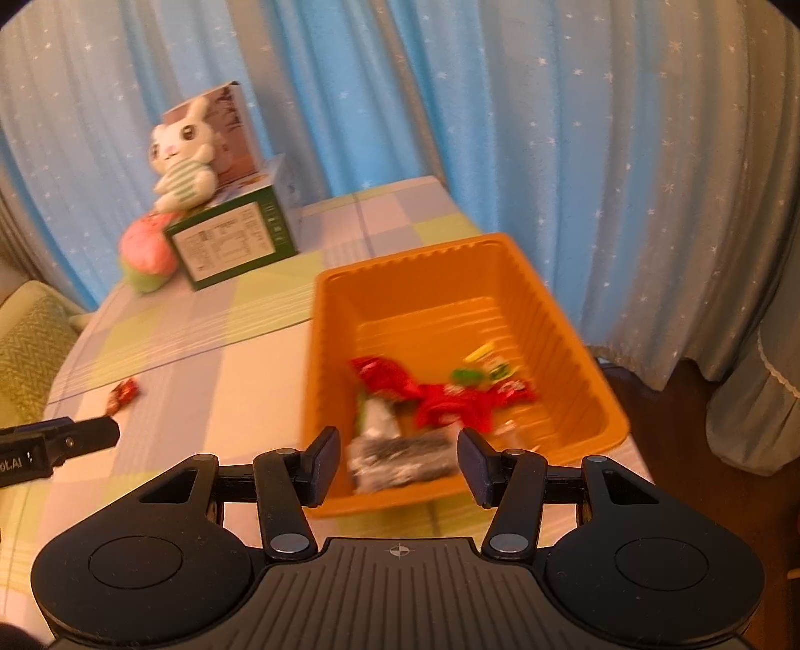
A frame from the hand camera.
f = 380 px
If the robot collected items in top-down order as shown in the photo, which of the pink plush or the small red snack packet @ <384, 378> would be collected later?
[a] the pink plush [b] the small red snack packet
b
With x increasing rightward in the image, would sorting the list [the small red snack packet @ <384, 378>, the pink plush] by ascending x leave it unchanged?
[a] yes [b] no
b
If a robot misplaced the small red snack packet @ <384, 378> onto the pink plush's location, which direction in the image fixes it, left or right?
[a] right [b] left
a
Moving straight at a fixed speed, which of the small red snack packet @ <384, 378> or the pink plush would take the camera more seconds to touch?
[a] the small red snack packet [b] the pink plush
b
If both were the same real size, which would look bigger in the photo: the pink plush or the small red snack packet @ <384, 378>?
[a] the small red snack packet [b] the pink plush
a
